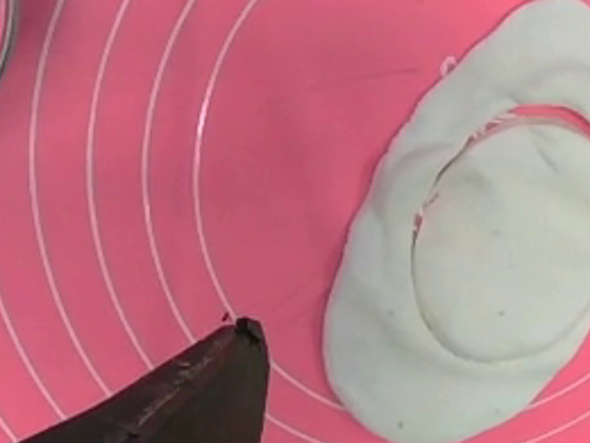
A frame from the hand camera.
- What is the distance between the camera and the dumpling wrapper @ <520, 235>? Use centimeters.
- About 25.4 centimeters.
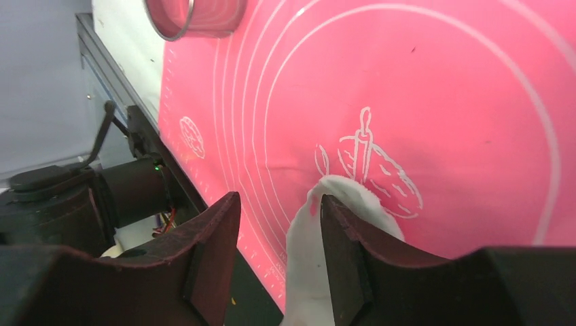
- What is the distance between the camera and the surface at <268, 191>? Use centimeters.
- About 20.7 centimeters.
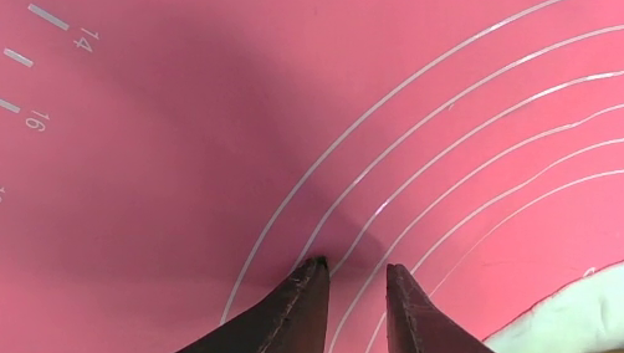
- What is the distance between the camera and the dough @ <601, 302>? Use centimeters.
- About 19.0 centimeters.
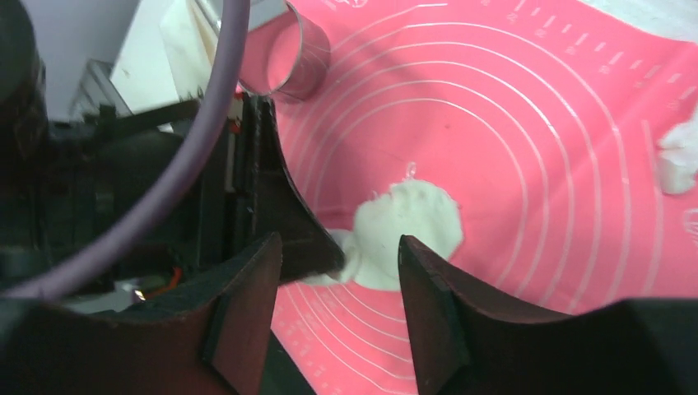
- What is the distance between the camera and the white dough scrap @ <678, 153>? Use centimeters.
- About 15.5 centimeters.
